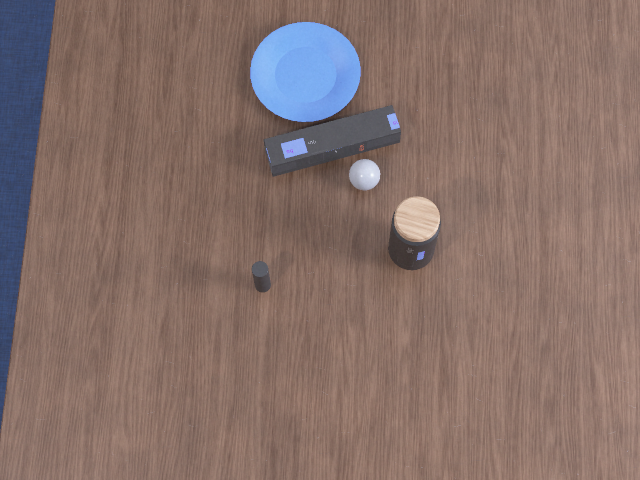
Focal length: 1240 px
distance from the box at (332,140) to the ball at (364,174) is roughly 0.07 m
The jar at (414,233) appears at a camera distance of 1.56 m.
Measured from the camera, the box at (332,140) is 1.69 m away.
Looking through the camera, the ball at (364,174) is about 1.68 m away.
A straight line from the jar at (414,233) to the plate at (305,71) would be 0.35 m long.
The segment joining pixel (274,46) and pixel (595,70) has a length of 0.46 m.
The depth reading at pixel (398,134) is 1.71 m.
